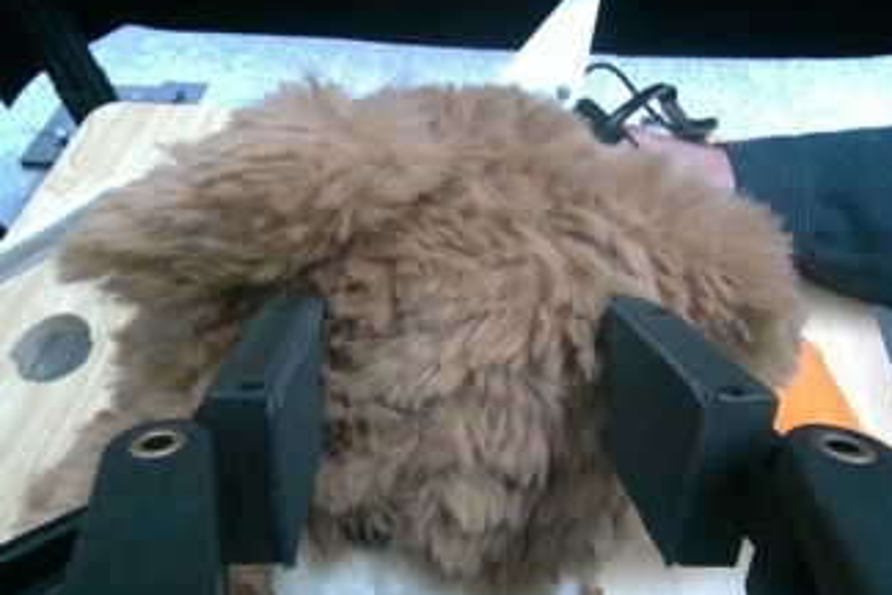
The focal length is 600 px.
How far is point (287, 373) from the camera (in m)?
0.077
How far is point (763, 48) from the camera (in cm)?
117.0
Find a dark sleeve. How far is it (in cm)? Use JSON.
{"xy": [876, 194], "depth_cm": 32.9}
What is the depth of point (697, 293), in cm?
10.2
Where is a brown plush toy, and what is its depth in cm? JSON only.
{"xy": [439, 202], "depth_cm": 10.4}
